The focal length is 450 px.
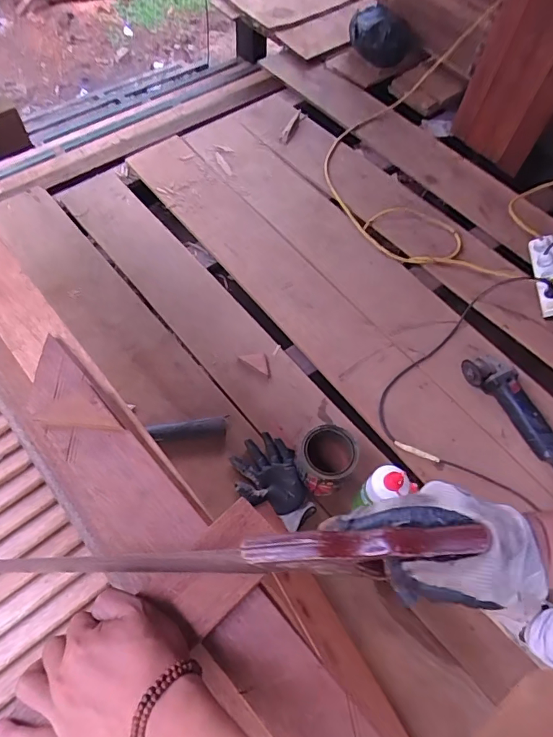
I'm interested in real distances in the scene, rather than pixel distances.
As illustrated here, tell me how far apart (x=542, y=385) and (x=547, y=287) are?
0.254 metres

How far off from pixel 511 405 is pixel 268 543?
0.883m

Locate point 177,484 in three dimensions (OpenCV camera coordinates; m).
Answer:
(-0.095, 0.112, 0.421)

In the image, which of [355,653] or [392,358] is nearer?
[355,653]

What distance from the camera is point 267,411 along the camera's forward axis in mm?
1016

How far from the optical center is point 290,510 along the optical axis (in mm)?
913

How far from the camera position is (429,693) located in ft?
2.591

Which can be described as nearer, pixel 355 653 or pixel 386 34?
pixel 355 653

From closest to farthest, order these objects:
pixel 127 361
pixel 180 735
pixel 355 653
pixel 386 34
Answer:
pixel 180 735, pixel 355 653, pixel 127 361, pixel 386 34

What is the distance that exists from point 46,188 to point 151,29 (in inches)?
54.57

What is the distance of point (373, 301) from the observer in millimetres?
1189

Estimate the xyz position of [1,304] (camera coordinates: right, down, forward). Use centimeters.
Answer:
(-31.3, -7.1, 51.2)

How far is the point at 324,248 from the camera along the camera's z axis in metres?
1.267

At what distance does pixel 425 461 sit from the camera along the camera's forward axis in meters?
0.985

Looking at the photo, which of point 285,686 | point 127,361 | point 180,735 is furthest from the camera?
point 127,361

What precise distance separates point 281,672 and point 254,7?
1.687 metres

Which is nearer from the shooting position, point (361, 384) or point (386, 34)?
point (361, 384)

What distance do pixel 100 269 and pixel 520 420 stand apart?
3.441 feet

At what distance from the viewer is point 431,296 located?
121.3 centimetres

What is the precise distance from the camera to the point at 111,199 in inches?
47.70

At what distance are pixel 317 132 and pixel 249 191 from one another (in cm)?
33.0

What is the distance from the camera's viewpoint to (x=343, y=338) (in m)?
1.139

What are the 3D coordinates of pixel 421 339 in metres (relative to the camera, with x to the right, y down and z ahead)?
(0.362, -0.069, 1.156)
